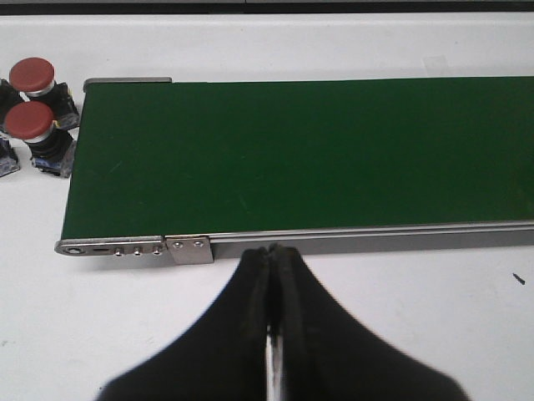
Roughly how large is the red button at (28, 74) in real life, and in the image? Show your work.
Physical span ≈ 3.6 cm
Endpoints: (10, 74), (53, 74)
Apparent span = 53 − 10 = 43 px
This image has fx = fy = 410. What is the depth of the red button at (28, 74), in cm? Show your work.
Depth = focal length × physical span ÷ apparent span = 410 × 3.6 ÷ 43 = 34.3 cm
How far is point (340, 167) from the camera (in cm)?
34.8
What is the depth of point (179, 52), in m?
0.485
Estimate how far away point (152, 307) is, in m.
0.354
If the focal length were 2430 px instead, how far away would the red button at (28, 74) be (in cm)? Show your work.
Depth = focal length × physical span ÷ apparent span = 2430 × 3.6 ÷ 43 = 203.4 cm
